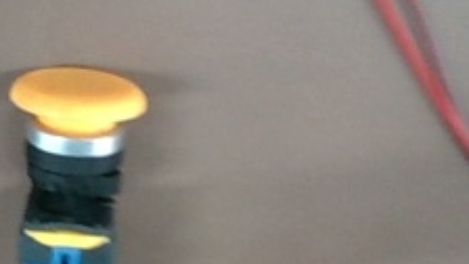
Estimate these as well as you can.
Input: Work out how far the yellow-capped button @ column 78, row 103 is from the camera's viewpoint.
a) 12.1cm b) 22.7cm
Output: b
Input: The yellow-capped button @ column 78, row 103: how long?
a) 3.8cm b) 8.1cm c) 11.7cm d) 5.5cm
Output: a
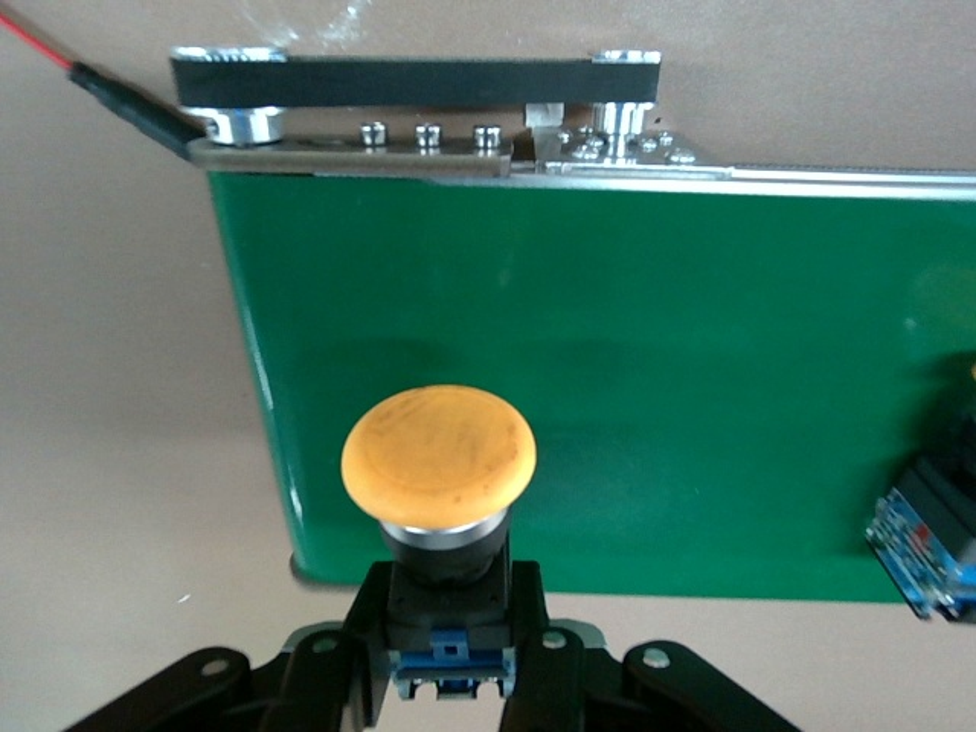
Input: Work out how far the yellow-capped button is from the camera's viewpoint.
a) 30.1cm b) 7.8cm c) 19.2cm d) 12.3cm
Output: d
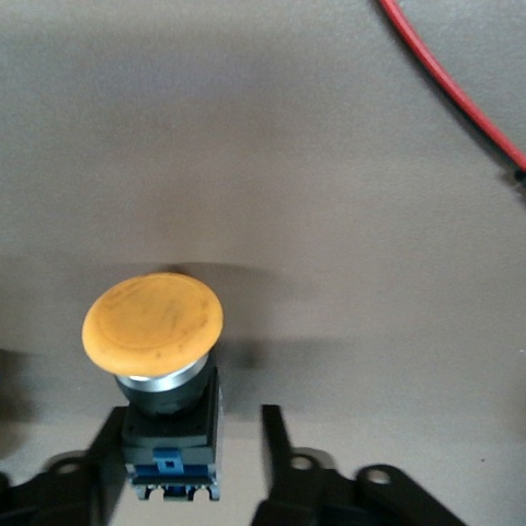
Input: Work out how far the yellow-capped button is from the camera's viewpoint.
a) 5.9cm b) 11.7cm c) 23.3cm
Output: b
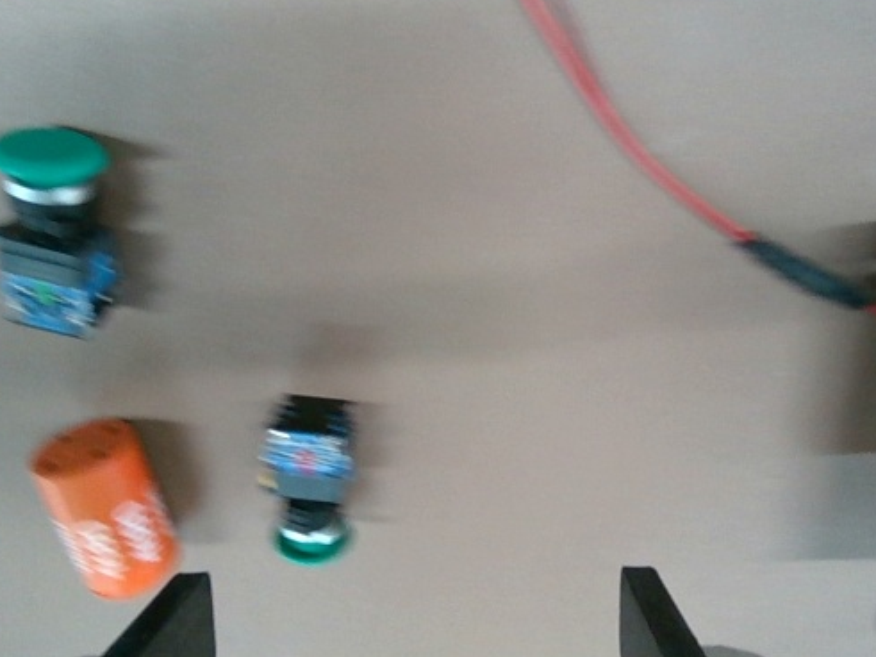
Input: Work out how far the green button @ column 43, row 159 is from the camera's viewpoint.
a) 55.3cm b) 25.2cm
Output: b
